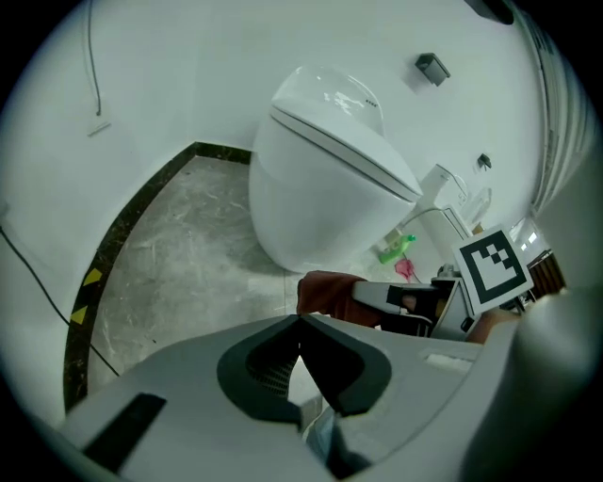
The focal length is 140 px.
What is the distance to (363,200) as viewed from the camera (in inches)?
6.86

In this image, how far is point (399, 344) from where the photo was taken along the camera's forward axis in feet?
0.183

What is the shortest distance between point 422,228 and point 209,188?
1.290 meters

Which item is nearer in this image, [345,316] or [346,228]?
[345,316]

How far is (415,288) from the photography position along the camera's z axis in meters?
0.111

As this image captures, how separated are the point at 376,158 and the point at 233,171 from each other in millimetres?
819

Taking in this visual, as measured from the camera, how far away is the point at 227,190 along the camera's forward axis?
2.052ft

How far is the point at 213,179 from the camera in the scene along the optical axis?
0.637 m

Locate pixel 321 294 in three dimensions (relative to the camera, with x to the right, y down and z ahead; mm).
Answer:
(31, 76, 202)

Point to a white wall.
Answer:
(141, 76)

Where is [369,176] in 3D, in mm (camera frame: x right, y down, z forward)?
(83, -80, 152)

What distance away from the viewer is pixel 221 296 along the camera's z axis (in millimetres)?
371

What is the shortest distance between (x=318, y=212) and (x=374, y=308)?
14.7cm

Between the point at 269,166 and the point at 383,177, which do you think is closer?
the point at 383,177

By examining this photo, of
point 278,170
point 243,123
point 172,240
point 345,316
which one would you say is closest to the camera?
point 345,316

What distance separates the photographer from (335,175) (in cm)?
15.9

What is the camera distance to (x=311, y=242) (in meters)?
0.264

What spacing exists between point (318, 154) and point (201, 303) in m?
0.448
